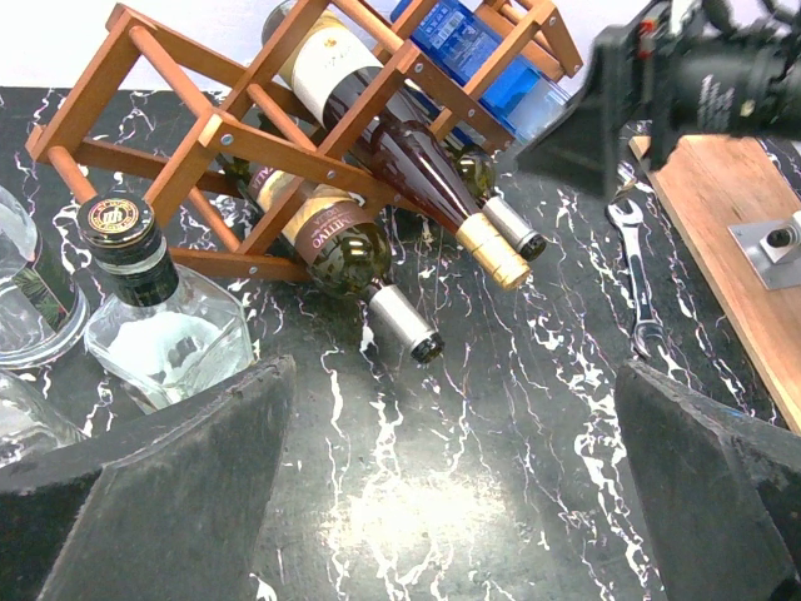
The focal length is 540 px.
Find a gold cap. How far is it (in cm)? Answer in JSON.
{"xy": [481, 238], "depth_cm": 43.1}
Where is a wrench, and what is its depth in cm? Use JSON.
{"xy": [628, 219], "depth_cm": 68.7}
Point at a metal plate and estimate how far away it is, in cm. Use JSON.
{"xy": [790, 274], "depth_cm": 68.2}
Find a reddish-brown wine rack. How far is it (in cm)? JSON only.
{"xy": [60, 147], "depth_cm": 37.4}
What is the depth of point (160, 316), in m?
0.270
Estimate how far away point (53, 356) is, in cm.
45.4
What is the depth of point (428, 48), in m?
0.557
